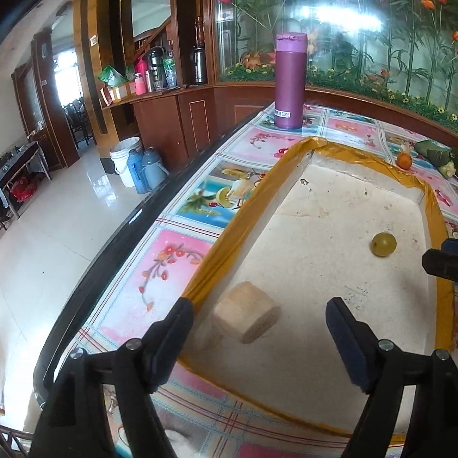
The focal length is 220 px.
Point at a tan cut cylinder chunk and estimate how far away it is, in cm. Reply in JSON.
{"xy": [247, 313], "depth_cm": 12.8}
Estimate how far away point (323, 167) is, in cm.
28.3
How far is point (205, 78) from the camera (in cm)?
112.2
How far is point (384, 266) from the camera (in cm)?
18.3
